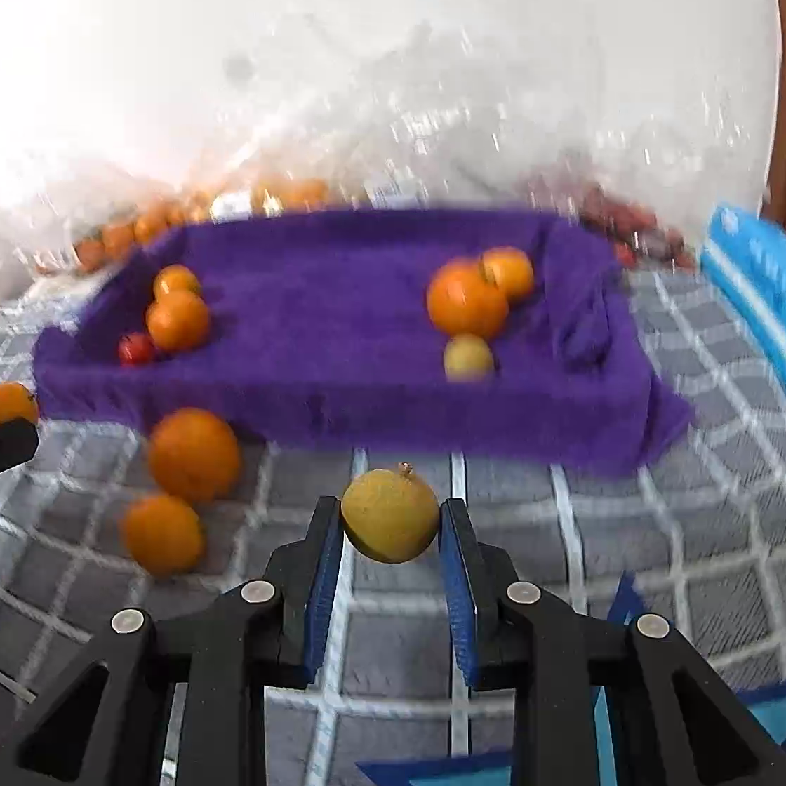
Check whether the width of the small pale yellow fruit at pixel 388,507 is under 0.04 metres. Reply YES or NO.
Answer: YES
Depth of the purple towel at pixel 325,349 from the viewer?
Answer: Estimated at 24.3 centimetres.
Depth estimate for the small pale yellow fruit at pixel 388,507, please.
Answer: It's about 10.9 centimetres away.
